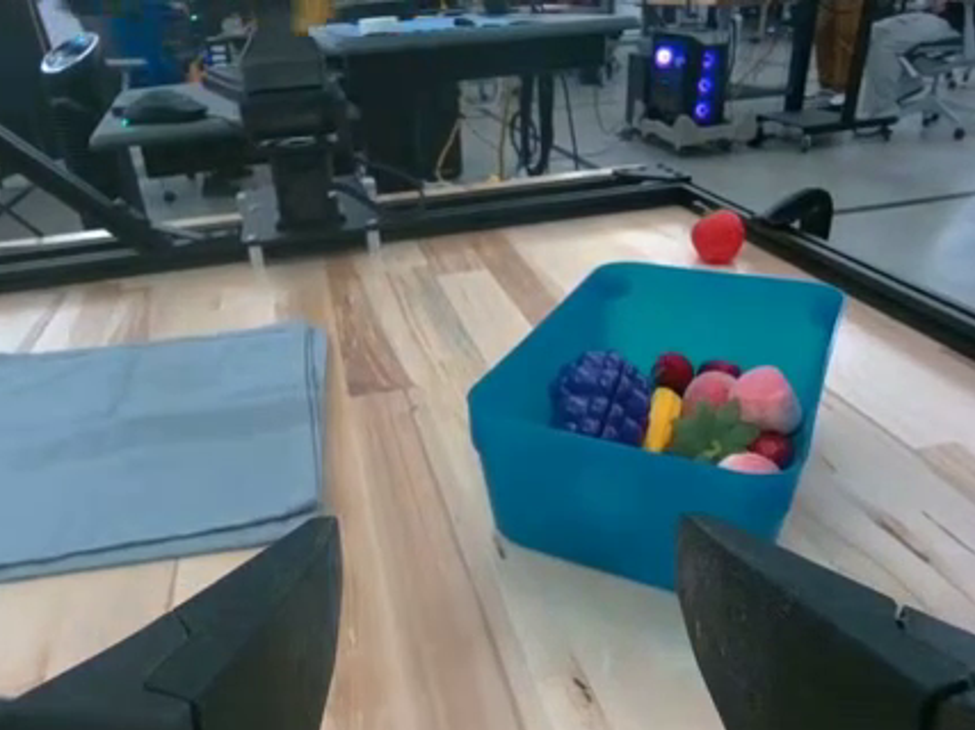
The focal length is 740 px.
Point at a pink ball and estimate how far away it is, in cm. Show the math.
Pixel: (763, 391)
Endpoints: (749, 370), (783, 432)
Apparent size = sqrt((783 - 749)^2 + (432 - 370)^2) = 71 px
True size ≈ 3.4 cm
Distance = focal length * true size / apparent size = 740 * 3.4 / 71 = 35.4 cm
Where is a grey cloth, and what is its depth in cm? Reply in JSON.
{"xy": [124, 455], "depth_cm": 39.9}
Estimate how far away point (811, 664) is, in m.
0.073
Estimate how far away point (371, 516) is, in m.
0.344
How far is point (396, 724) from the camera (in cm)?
24.8
